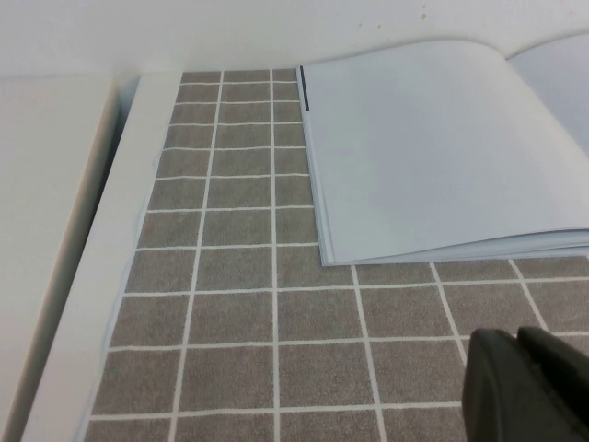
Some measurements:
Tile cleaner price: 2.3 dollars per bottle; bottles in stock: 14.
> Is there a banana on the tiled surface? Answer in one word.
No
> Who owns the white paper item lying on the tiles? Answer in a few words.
Can't tell from the photo.
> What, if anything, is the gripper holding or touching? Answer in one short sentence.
The gripper doesn't appear to be holding or touching anything.
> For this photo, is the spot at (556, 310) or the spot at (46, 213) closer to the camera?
spot at (556, 310)
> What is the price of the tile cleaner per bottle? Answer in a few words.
2.3 dollars per bottle
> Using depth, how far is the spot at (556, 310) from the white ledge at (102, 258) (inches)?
10.8
